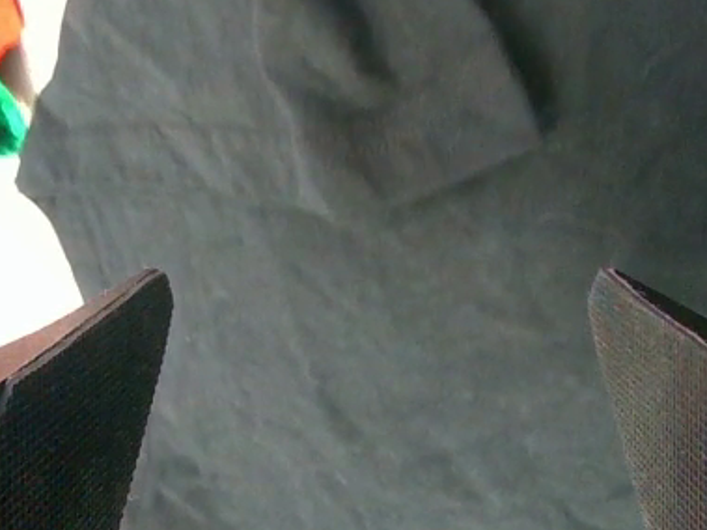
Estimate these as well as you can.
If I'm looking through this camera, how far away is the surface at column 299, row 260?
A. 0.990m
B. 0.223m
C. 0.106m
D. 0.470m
B.

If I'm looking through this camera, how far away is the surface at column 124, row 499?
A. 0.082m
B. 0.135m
B.

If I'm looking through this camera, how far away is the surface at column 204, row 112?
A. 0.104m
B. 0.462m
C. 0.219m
C.

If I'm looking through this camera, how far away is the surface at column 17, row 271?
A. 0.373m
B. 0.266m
A.

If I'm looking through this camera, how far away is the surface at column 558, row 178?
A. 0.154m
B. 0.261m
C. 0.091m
A.

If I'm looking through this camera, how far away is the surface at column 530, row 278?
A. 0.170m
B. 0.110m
A.

